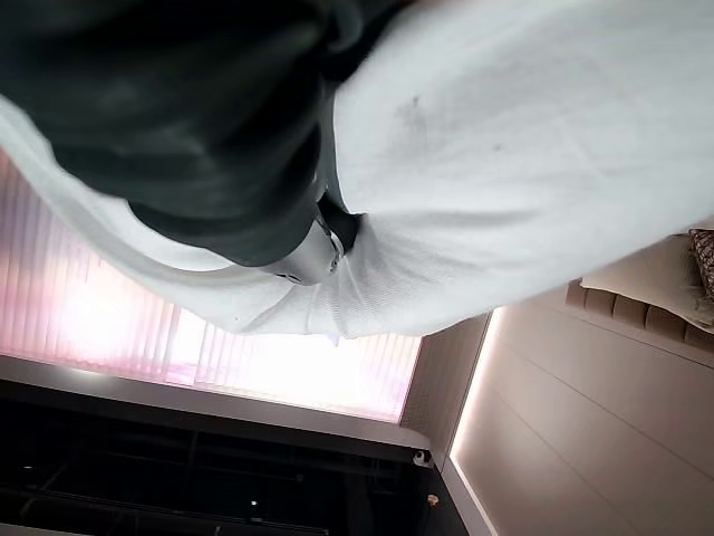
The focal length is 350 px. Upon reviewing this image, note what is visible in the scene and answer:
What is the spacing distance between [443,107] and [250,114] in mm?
46

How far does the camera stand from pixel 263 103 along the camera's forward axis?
6.8cm

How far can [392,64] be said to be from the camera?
0.081m

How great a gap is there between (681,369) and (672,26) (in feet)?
5.790

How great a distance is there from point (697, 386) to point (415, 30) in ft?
5.811

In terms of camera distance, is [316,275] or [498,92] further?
[316,275]

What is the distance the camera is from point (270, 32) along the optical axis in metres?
0.060

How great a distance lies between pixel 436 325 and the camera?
121 mm

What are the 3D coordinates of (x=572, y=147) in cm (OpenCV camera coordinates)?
(5.5, -3.2, 8.4)

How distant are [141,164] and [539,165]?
8.9cm

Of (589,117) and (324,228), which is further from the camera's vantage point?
(324,228)

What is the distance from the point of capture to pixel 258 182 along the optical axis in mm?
77

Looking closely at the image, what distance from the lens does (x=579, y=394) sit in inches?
65.47

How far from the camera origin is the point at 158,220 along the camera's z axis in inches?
3.39

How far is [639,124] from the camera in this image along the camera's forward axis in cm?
8.1

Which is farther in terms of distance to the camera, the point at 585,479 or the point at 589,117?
the point at 585,479

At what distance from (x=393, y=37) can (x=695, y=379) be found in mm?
1780

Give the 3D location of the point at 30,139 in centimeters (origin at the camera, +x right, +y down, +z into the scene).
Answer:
(-8.0, -3.7, 9.0)

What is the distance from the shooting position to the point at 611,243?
3.90 inches

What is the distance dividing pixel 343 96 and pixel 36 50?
59 mm

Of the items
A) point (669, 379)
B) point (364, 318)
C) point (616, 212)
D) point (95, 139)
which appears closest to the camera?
point (95, 139)

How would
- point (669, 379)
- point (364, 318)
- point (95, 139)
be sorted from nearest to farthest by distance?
point (95, 139) → point (364, 318) → point (669, 379)

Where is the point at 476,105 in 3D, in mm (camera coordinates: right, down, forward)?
(32, -41, 82)
